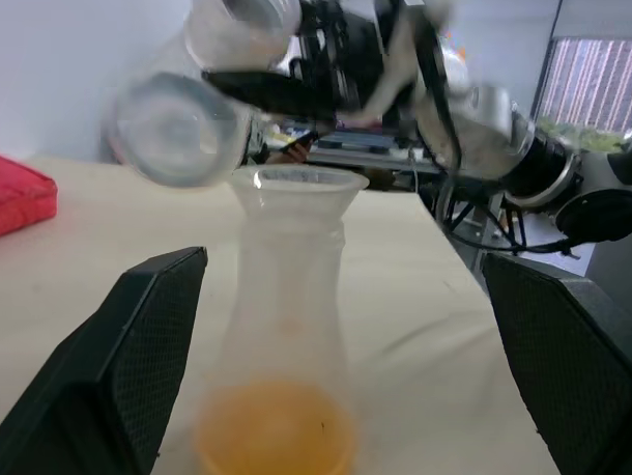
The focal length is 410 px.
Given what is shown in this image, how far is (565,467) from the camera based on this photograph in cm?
7.0

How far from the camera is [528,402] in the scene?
82 millimetres

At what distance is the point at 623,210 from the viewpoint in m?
0.33

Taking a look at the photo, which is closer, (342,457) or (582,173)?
(342,457)

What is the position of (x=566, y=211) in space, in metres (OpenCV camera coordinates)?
(0.212, -0.023, 0.345)

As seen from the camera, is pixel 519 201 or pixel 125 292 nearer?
pixel 125 292

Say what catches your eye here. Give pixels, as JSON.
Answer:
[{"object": "small transparent plastic funnel", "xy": [295, 186]}, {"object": "bottle", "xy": [289, 341]}]

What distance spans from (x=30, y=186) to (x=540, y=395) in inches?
22.87

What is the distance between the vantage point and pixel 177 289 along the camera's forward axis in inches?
3.16

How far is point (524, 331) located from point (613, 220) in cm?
32.3

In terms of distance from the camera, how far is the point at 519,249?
1.387 feet

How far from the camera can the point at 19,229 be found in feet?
1.56

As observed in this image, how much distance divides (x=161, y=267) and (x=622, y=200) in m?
0.37

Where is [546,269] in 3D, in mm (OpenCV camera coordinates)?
(47, 6, 82)

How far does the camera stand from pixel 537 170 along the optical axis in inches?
12.96

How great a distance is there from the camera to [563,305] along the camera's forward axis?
70 millimetres

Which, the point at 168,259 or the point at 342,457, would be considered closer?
the point at 168,259
